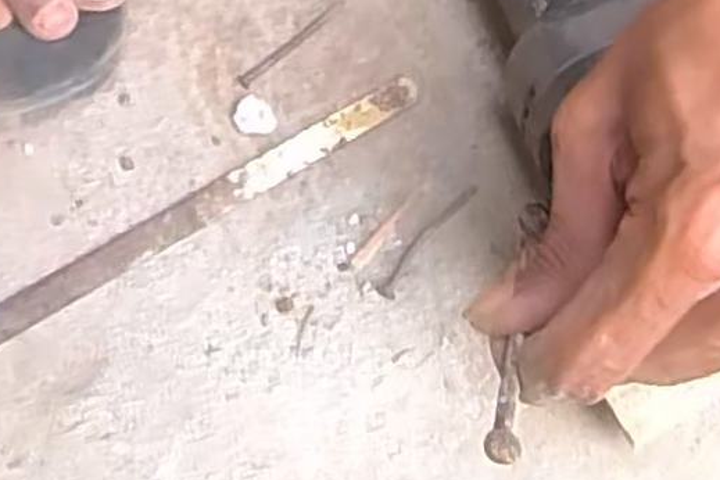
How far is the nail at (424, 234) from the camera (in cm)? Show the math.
Edges: (473, 186), (385, 299)
True size ~ 5.0 cm
Apparent size = sqrt((473 - 385)**2 + (299 - 186)**2) = 143 px
Focal length ~ 1000 px
Depth = focal length * true size / apparent size = 1000 * 5.0 / 143 = 35.0 cm
